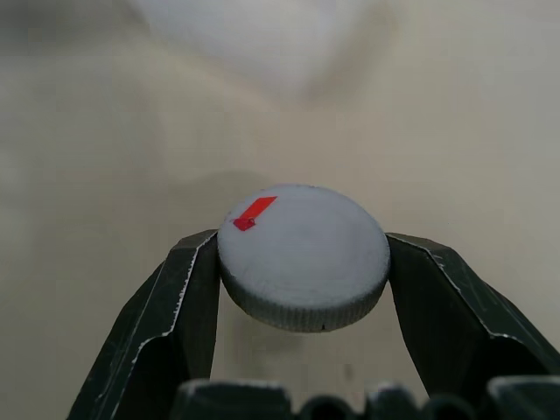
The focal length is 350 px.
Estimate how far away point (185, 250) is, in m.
0.077
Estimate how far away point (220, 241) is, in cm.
8.9
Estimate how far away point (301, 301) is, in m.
0.076
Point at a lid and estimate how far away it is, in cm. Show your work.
Position in the image: (303, 253)
Edge pixels: (220, 258), (389, 258)
Size in the image = 389 - 220 = 169 px
Physical size ~ 4.3 cm
Depth = focal length * physical size / size in the image = 350 * 4.3 / 169 = 8.9 cm
